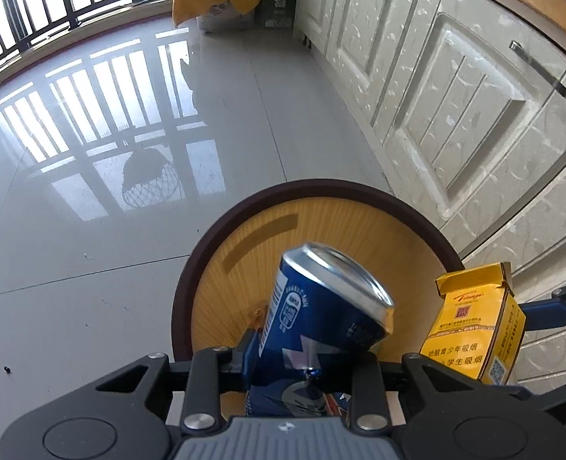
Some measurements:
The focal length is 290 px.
the surface at (469, 257) compared to the surface at (248, 273), nearer	The surface at (248, 273).
depth of the surface at (148, 67)	87.0 centimetres.
depth excess of the surface at (429, 212) over the surface at (336, 218)	16.2 centimetres.
less depth (the surface at (451, 298) vs the surface at (97, 323))	The surface at (451, 298).
the surface at (429, 212) to the surface at (336, 218) straight line	25.3 centimetres.
3D dist the surface at (148, 67) to the surface at (451, 298)	113.2 centimetres.
